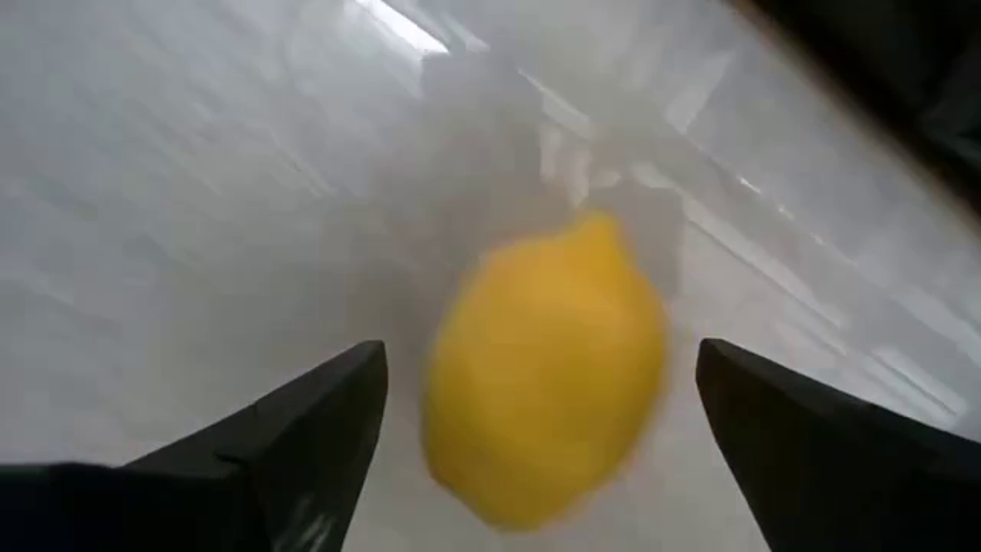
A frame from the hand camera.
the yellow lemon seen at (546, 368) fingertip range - 0.3 centimeters.
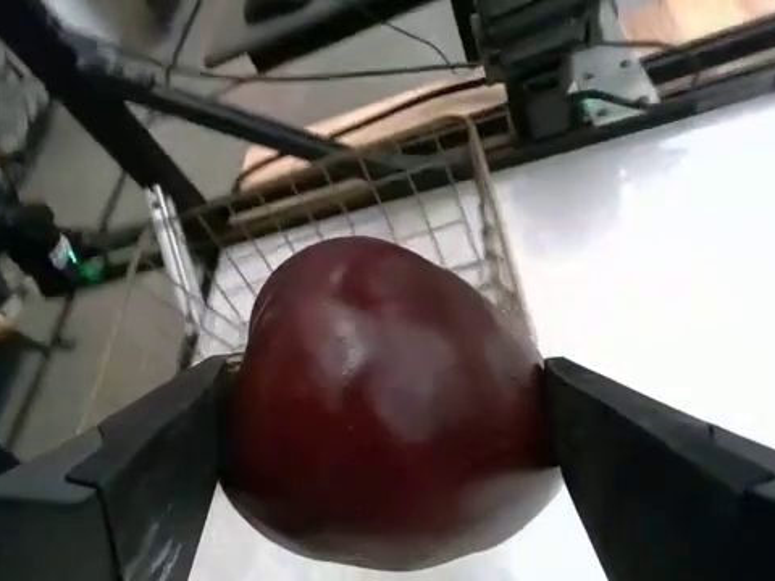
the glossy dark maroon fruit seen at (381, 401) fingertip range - 2.5 centimeters.
